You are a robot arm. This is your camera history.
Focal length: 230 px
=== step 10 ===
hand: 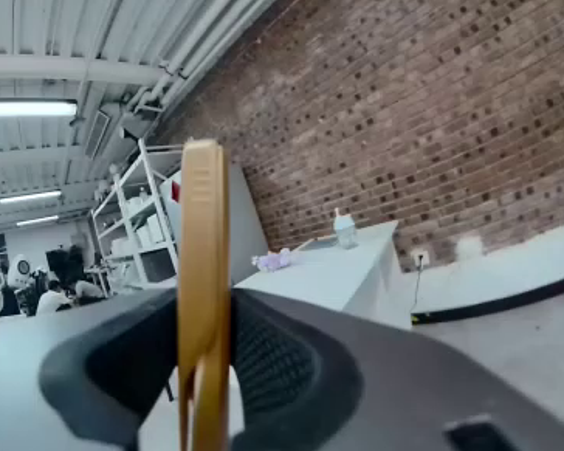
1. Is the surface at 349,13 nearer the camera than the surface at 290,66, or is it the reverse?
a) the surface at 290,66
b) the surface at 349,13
b
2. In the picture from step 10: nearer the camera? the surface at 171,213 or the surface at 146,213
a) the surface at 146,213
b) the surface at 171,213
b
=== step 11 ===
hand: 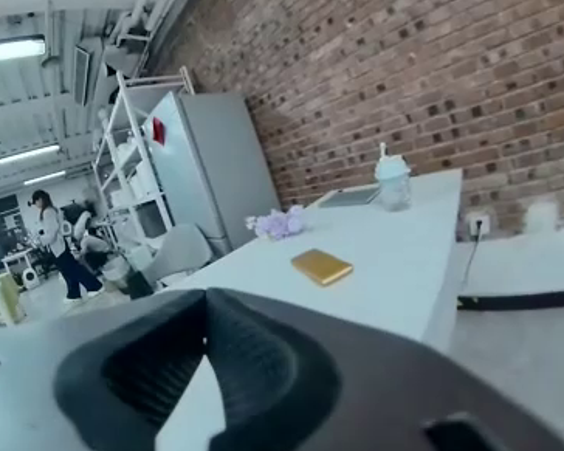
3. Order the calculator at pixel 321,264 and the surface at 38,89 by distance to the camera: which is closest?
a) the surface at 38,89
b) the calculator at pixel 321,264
b
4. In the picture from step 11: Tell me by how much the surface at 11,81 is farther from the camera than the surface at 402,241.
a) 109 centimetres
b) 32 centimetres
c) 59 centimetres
c
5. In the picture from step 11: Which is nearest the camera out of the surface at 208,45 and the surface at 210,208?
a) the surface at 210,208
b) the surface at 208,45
a
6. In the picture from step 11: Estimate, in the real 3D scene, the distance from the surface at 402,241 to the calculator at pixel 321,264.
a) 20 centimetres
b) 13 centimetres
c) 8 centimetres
a
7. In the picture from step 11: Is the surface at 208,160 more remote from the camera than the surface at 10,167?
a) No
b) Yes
a
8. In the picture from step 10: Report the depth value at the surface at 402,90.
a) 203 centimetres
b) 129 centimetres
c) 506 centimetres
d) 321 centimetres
b
